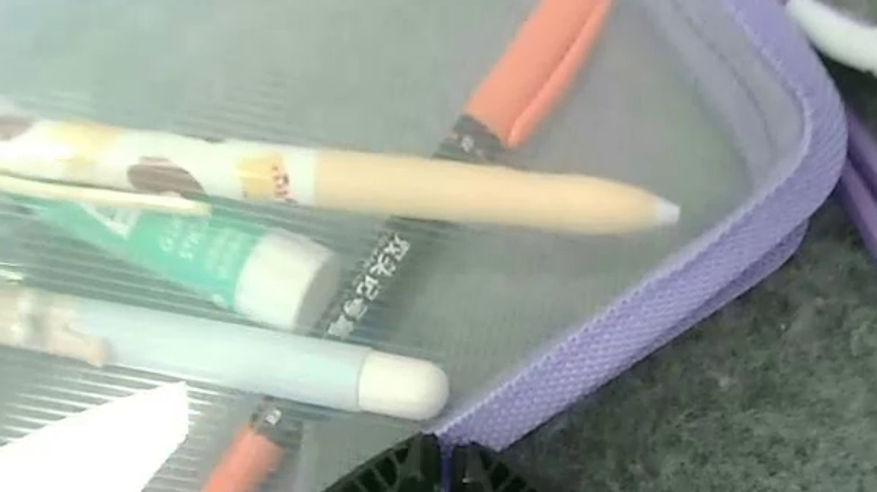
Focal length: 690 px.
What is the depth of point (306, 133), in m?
0.153
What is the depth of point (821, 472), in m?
0.137
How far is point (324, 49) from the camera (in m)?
0.156
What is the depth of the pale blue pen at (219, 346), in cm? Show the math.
Real span ≈ 1.2 cm
Edge pixels: (212, 386), (224, 322)
Span in pixels = √((224 - 212)² + (386 - 322)²) = 65 px
Distance from the camera = focal length · real span / span in pixels = 690 · 1.2 / 65 = 12.7 cm
